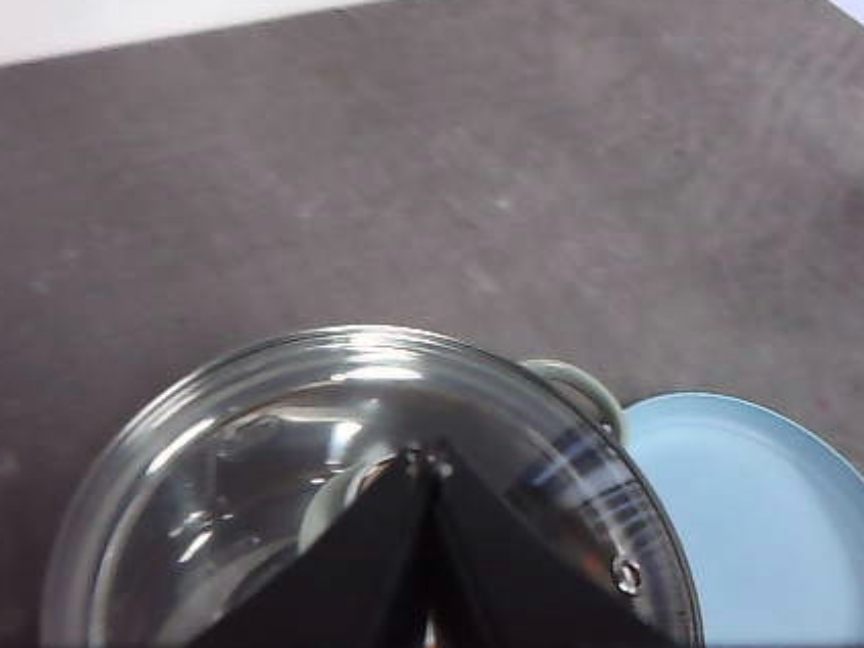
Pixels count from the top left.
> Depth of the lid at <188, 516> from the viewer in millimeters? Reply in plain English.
Close to 377 mm.
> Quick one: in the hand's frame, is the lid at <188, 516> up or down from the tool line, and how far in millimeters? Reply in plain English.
Move 149 mm down.
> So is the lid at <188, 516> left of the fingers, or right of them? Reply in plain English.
Left, that's it.
